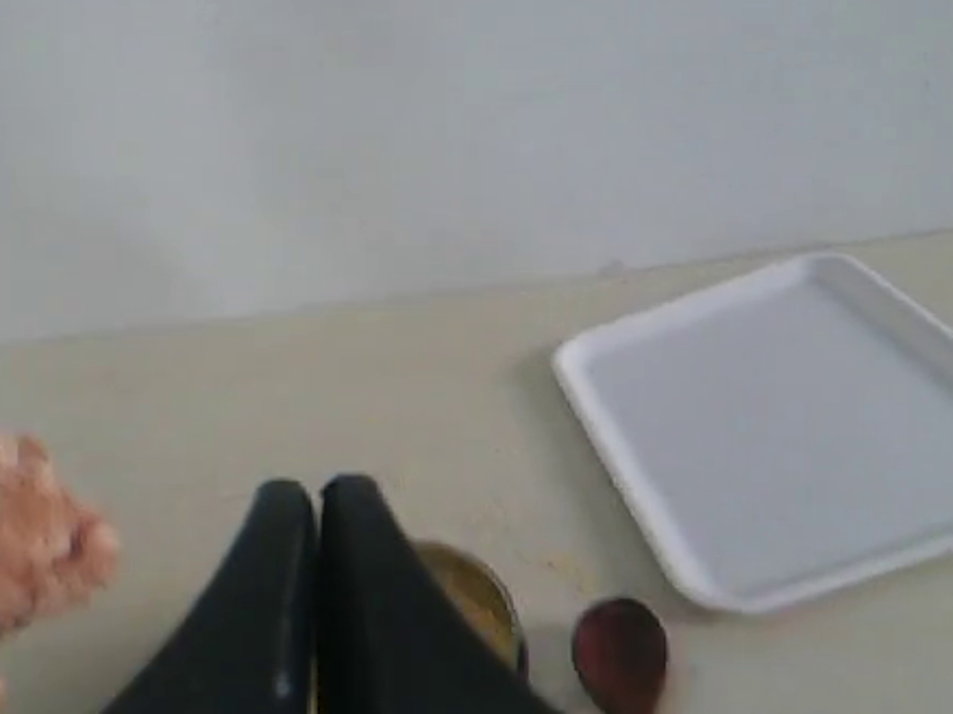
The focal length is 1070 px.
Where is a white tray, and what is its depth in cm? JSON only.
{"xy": [806, 438], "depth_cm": 56.5}
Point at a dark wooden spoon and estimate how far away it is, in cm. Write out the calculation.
Location: (616, 641)
Edges: (586, 688), (662, 688)
Span in the image = 662 - 586 = 76 px
Real span ≈ 3.2 cm
Depth = focal length * real span / span in the image = 1070 * 3.2 / 76 = 45.1 cm
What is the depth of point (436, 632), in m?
0.085
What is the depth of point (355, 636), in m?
0.085
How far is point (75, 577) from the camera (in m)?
0.521
